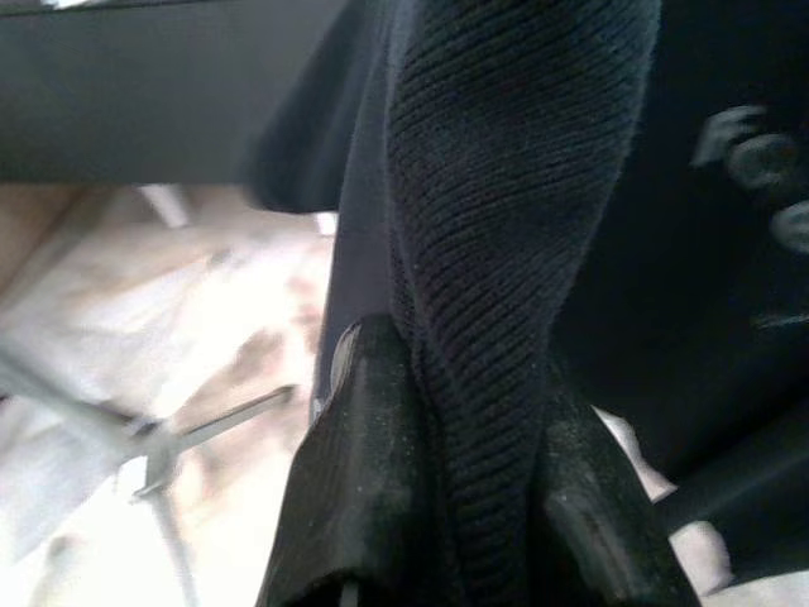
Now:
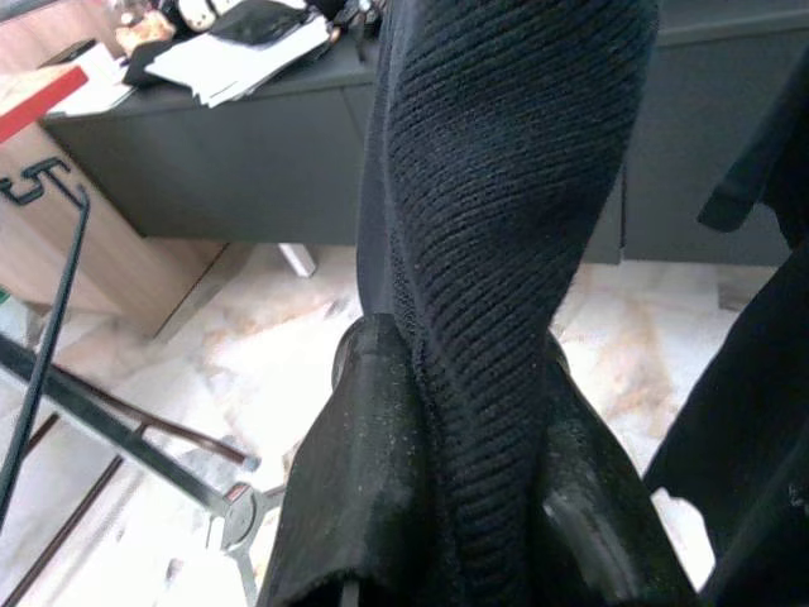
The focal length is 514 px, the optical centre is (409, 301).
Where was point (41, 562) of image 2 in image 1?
out of view
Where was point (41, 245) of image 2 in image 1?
out of view
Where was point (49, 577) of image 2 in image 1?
out of view
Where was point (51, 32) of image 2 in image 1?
out of view
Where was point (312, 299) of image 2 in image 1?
[190, 250]
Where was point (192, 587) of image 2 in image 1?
[88, 561]
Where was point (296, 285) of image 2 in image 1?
[168, 236]
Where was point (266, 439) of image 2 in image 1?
[156, 397]
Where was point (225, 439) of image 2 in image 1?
[104, 403]
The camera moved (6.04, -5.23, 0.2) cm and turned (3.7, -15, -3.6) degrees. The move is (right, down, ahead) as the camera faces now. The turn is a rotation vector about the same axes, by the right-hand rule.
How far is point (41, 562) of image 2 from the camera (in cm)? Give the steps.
Match in image 1: out of view, so can't triangulate
Depth ≈ 87.0 cm
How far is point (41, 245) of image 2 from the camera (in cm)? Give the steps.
Match in image 1: out of view, so can't triangulate
Depth ≈ 106.7 cm
